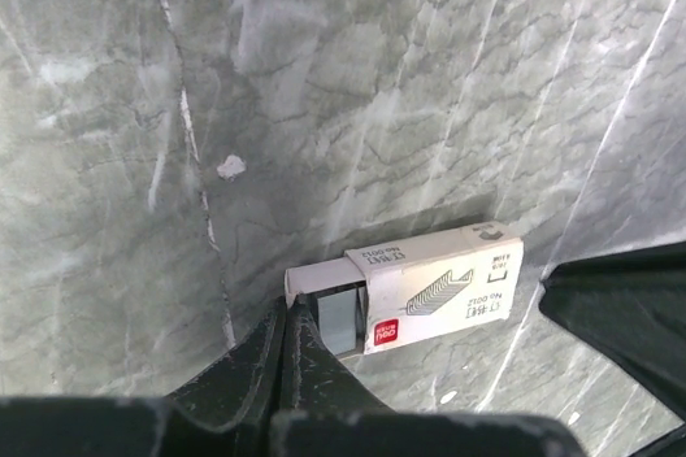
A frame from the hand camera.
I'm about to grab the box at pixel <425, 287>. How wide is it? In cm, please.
3.3

